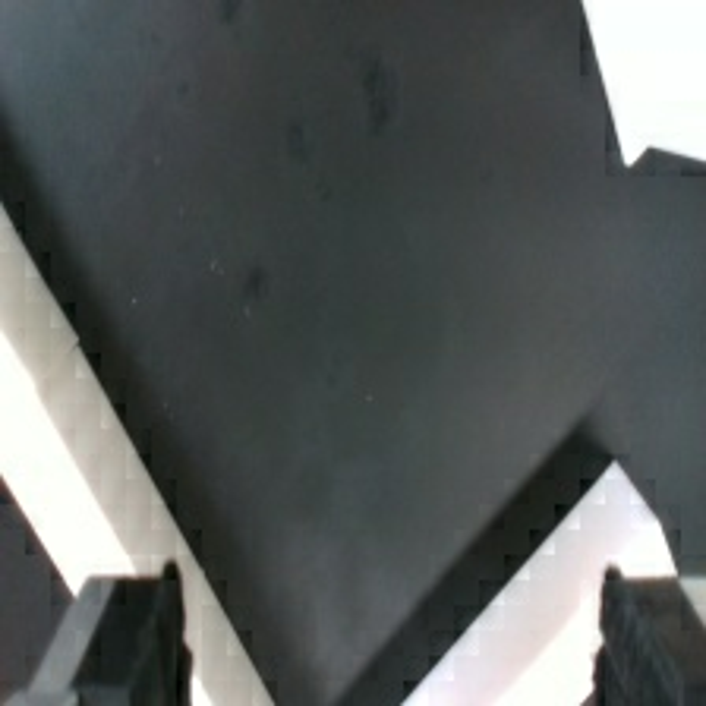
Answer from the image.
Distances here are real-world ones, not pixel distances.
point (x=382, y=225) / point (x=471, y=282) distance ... 1.4 inches
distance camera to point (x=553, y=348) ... 7.8 inches
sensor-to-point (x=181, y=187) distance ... 7.1 inches
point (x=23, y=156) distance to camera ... 7.0 inches
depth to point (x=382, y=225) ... 7.3 inches
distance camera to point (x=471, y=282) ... 7.5 inches
